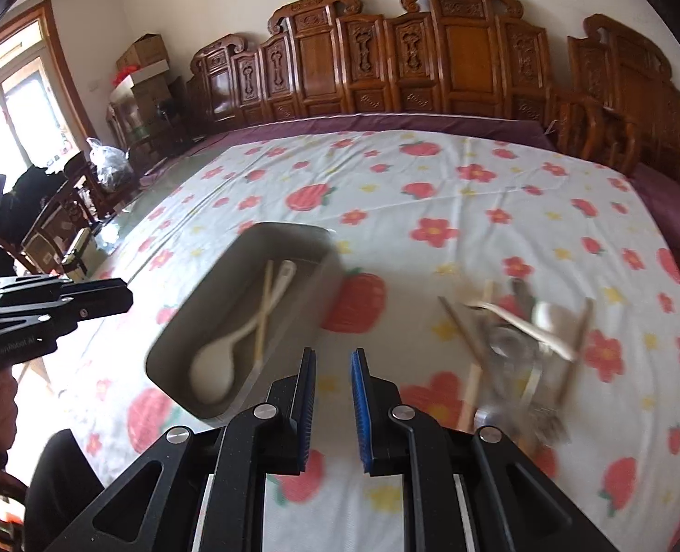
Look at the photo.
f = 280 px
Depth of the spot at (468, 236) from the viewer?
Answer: 31.0 cm
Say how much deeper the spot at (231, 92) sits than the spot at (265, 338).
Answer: 110.1 cm
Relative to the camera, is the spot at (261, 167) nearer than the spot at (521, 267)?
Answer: No
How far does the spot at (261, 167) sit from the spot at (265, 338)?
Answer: 45.3 cm
